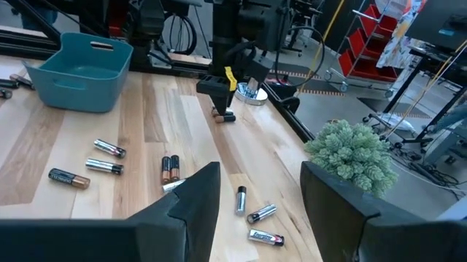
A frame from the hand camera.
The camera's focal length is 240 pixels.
Prompt: To drag the dark cylindrical battery located at column 80, row 182 away from the centre of the photo, which way should it be pulled, right or left?
Response: left

Prompt: If the dark copper-ended battery located at column 166, row 159 were nudged slightly to the left from the camera's view, would the dark copper-ended battery located at column 166, row 159 and the dark cylindrical battery located at column 80, row 182 end up closer together or further apart?
Response: closer together

Prompt: If I exchange the positions of the black-and-silver battery located at column 266, row 211 and the dark copper-ended battery located at column 166, row 159, which way does the black-and-silver battery located at column 266, row 211 travel in this photo, right or left?
Response: left

Prompt: Turn the image a quarter turn counterclockwise. Which of the dark copper-ended battery located at column 166, row 159 or the black-and-silver battery located at column 266, row 211 would then be further left?
Response: the dark copper-ended battery

